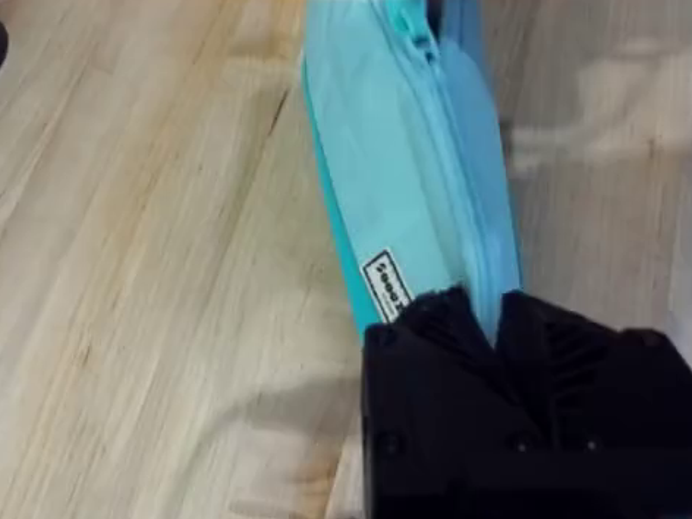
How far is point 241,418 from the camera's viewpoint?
0.880 feet

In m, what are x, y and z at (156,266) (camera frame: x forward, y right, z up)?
(0.301, -0.106, -0.004)

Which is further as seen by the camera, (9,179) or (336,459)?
(9,179)

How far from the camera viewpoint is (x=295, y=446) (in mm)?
261

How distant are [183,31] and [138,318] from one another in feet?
0.627

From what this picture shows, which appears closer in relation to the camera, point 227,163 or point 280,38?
point 227,163

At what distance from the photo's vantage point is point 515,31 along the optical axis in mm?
323

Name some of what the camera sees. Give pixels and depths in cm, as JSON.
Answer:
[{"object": "small white label", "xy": [389, 280], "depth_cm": 21.3}]

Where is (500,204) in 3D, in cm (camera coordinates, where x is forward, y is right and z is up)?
(19.4, 5.6, 2.0)

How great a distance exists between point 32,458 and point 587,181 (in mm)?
324

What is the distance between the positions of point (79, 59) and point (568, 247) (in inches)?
12.82

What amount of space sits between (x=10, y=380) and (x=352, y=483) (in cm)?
19.1

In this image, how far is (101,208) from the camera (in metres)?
0.316

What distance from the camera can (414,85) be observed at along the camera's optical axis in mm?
200

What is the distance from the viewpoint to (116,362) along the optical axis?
0.285 metres

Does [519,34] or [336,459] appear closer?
[336,459]

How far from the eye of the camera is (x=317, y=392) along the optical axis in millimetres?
268

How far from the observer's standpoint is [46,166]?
1.085 ft
